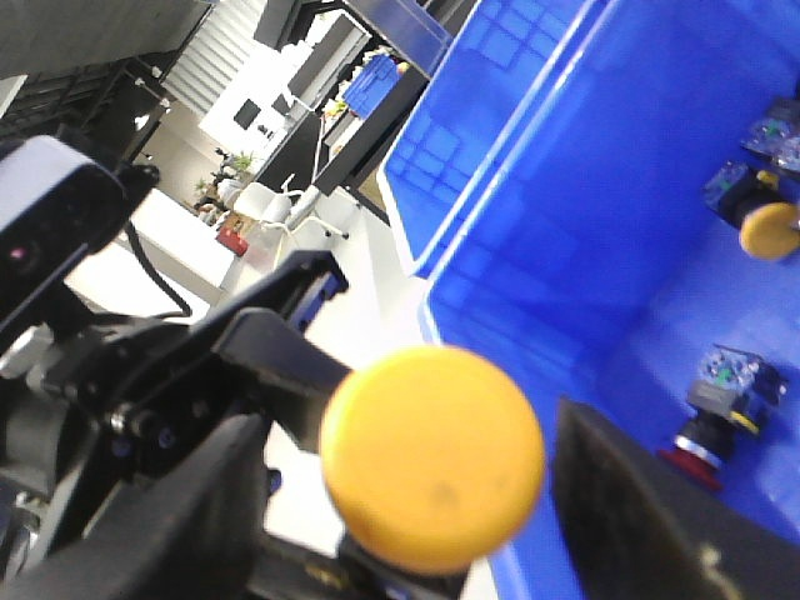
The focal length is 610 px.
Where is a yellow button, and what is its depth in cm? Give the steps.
Position in the image: (431, 446)
Opposite edges: (384, 360), (482, 555)
Apparent size = √((482 − 384)² + (555 − 360)²) = 218 px
Physical size ≈ 3.6 cm
Distance = focal length × physical size / apparent size = 610 × 3.6 / 218 = 10.1 cm
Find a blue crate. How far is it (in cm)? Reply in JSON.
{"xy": [590, 274], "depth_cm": 47.0}
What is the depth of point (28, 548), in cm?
18.5
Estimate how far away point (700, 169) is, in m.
0.45
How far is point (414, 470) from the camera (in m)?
0.10
